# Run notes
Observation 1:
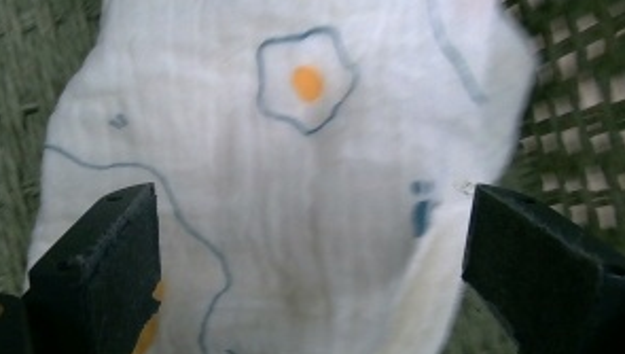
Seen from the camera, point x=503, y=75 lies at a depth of 0.170 metres.
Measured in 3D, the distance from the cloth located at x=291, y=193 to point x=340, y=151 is 0.020 metres.
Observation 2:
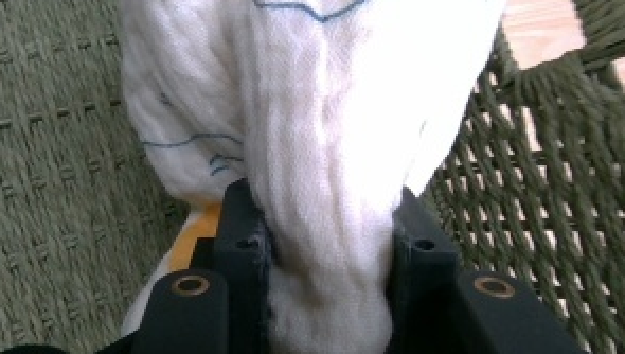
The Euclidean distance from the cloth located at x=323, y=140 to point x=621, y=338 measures 0.153 metres.
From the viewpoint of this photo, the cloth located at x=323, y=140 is 0.081 metres away.
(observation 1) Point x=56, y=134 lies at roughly 0.131 metres from the camera.
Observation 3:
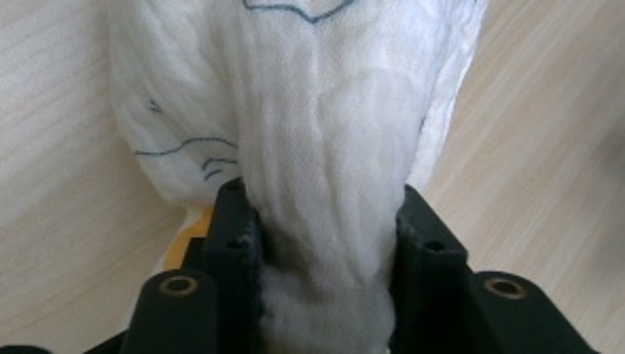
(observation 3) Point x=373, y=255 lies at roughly 0.083 metres from the camera.
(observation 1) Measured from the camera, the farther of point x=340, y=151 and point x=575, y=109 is point x=575, y=109.
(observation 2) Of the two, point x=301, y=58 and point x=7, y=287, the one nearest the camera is point x=301, y=58.
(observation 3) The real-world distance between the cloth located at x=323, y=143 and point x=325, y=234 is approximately 0.016 metres.
